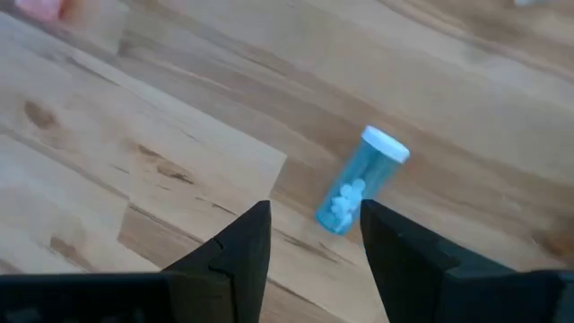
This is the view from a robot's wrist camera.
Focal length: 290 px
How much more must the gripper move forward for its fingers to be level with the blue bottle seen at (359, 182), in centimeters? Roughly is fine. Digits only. 6
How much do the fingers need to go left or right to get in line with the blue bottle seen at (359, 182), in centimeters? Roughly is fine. 3 to the right
